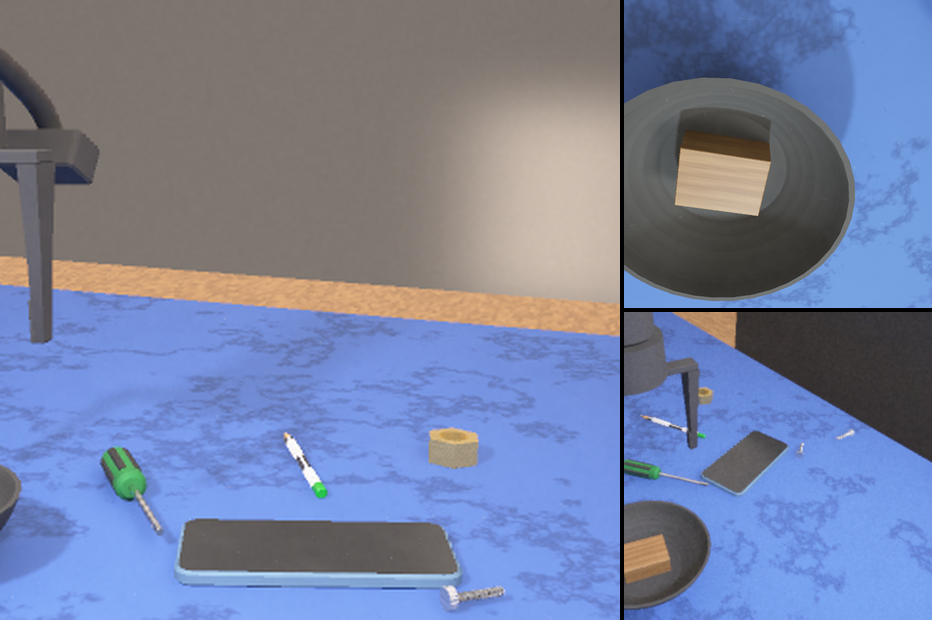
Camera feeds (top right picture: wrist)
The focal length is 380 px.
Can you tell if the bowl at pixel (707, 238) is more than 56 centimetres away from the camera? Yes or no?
No
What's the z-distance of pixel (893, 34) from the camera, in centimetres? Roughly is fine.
19 centimetres
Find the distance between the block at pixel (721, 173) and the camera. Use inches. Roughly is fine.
8 inches
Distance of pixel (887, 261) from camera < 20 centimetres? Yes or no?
No
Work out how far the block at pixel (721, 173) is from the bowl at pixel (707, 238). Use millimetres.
58 millimetres
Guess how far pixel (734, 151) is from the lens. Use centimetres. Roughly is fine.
19 centimetres
